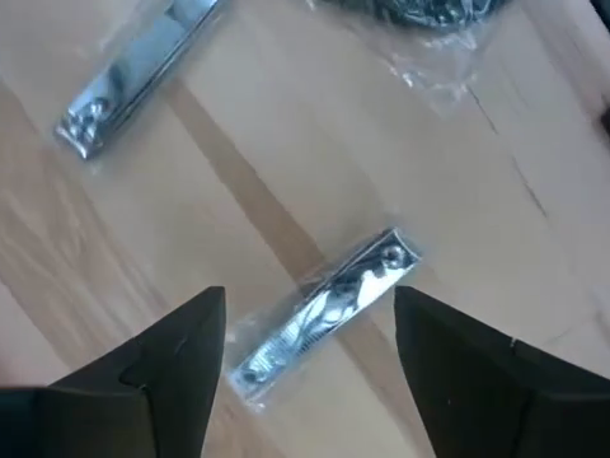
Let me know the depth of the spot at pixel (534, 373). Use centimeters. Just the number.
6.5
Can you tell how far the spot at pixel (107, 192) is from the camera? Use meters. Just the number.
0.146
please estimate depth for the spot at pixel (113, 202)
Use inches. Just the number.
5.8
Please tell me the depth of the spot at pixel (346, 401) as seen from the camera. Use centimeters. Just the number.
16.0
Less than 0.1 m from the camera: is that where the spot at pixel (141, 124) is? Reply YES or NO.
NO
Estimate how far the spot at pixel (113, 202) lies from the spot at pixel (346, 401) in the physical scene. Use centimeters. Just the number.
11.6
